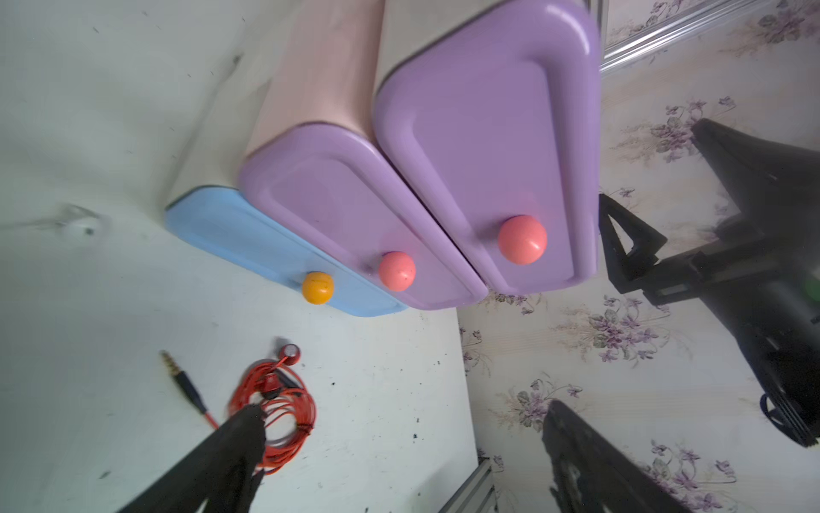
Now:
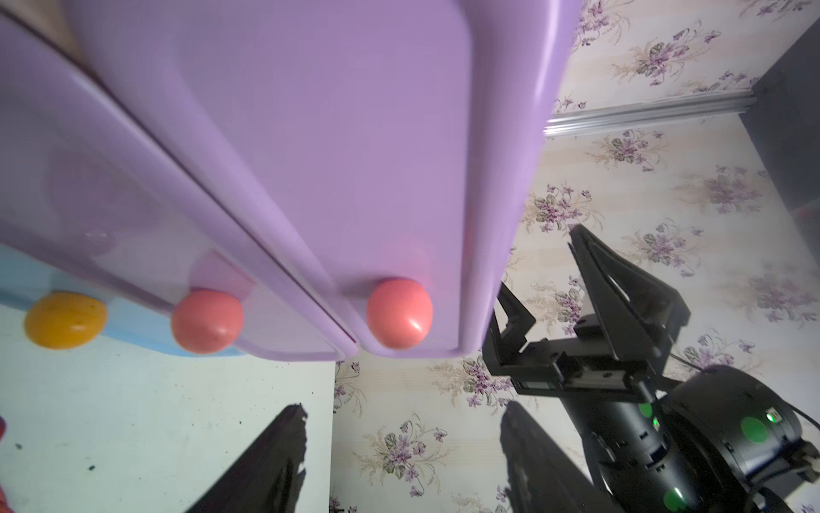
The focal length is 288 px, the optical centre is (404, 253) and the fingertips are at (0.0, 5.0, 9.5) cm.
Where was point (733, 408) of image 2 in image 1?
out of view
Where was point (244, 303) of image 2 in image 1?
[414, 258]
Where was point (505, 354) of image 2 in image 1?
[633, 270]
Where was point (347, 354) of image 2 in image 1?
[479, 296]
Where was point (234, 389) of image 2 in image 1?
[393, 345]
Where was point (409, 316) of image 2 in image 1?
[528, 239]
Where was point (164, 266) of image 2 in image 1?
[368, 241]
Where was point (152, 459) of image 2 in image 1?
[358, 385]
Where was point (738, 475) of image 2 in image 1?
out of view
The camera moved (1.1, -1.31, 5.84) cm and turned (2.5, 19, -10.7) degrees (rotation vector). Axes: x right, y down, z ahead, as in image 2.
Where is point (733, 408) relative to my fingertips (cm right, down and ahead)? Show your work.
Same point in image 1: out of view, so can't triangulate
Depth ≈ 20.7 cm
Right of the camera ≈ 23.7 cm
Down from the camera ≈ 10.5 cm
From the fingertips = (right, down, depth) - fingertips = (23.7, 10.5, 20.7) - (0.0, 5.0, 9.5) = (23.7, 5.5, 11.2) cm
Between the fingers? no
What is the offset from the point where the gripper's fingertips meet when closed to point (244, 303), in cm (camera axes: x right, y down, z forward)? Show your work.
Same point in image 1: (414, 258)
Lens distortion: small
With the camera's turn undone = (414, 258) rotated by (-2.5, -19, 10.7) degrees = (314, 264)
Disparity in x = 314 - 244 = 70 px
Pixels from centre = 314 - 404 = -90 px
Depth = (focal length × move right - pixels from centre × move ahead) / disparity = (288 × 1.1 - (-90) × 5.84) / 70 = (316.8 - (-525.6)) / 70 = 842.4 / 70 = 12.0 cm
Right of the camera = (x - centre x) × depth / focal length = (244 - 404) × 12.0 / 288 = -6.7 cm
Down from the camera = (y - centre y) × depth / focal length = (303 - 253) × 12.0 / 288 = 2.1 cm
From the fingertips = (right, down, depth) - fingertips = (-6.7, 2.1, 12.0) - (0.0, 5.0, 9.5) = (-6.7, -2.9, 2.5) cm
Between the fingers? no
